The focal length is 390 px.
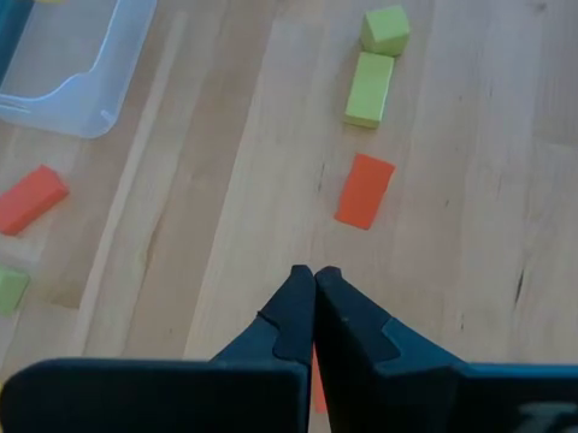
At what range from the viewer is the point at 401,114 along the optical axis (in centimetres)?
33.9

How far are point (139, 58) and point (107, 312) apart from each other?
0.770 ft

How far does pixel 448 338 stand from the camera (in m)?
0.29

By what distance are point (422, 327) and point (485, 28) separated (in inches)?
10.70

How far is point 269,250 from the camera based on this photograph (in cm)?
31.5

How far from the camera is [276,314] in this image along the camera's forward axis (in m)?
0.07

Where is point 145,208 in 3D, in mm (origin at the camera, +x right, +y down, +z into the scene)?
(-123, -7, 328)

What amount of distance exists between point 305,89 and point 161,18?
0.16 m

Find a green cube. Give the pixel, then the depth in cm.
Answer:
[385,29], 33.2 cm

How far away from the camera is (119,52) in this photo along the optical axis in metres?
0.33

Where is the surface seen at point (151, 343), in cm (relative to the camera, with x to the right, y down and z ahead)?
(-10.8, 10.0, 30.0)

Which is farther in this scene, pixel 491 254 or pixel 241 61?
pixel 241 61

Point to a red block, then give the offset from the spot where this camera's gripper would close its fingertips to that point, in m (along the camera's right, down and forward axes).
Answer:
(366, 190), offset (0.054, -0.040, 0.198)

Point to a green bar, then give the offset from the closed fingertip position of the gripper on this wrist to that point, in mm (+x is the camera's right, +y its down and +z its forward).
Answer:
(370, 88), offset (62, -129, 223)

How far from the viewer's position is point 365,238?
1.030 feet

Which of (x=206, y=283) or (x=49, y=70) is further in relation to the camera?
(x=49, y=70)

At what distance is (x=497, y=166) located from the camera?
1.061 ft

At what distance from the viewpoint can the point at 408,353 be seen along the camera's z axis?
0.201 ft

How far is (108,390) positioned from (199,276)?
0.28m

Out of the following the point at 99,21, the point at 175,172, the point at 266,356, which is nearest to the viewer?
the point at 266,356
